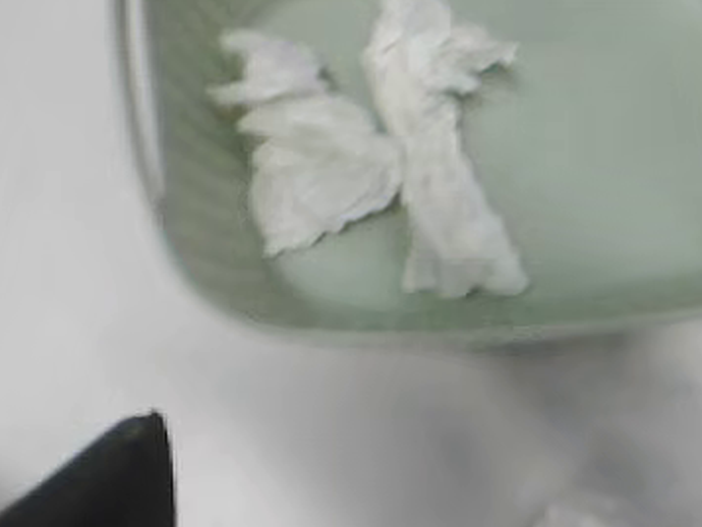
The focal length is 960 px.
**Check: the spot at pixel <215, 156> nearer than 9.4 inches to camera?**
no

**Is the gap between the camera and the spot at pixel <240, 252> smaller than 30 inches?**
yes

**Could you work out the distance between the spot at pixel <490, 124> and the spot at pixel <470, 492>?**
5.2 inches

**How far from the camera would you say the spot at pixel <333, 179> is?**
13.3 inches

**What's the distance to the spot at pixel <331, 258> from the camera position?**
13.4 inches

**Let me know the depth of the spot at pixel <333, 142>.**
13.3 inches

